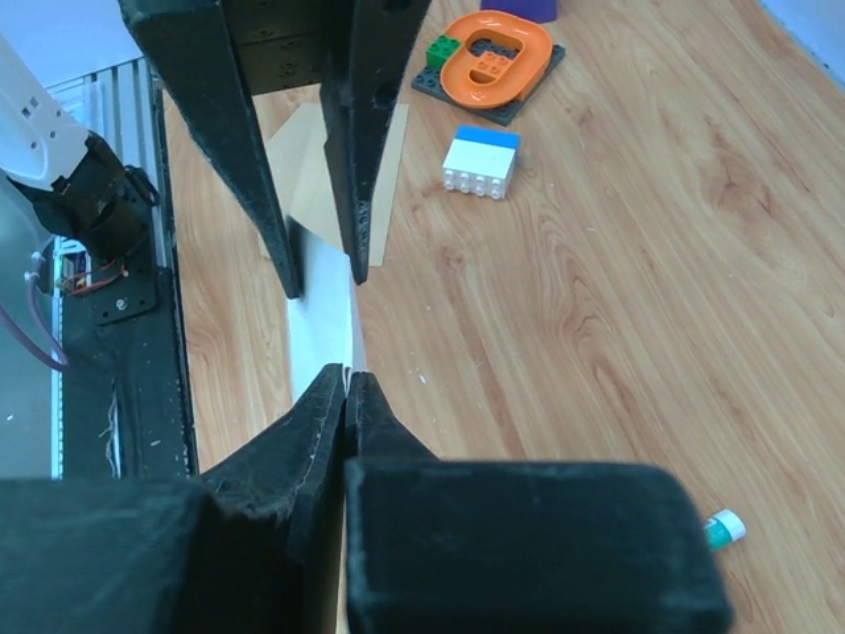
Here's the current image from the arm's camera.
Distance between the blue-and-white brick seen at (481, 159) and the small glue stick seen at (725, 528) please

Just about 14.8 inches.

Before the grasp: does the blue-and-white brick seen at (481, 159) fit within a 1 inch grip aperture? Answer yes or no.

no

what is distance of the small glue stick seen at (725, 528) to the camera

The small glue stick seen at (725, 528) sits about 15.6 inches away.

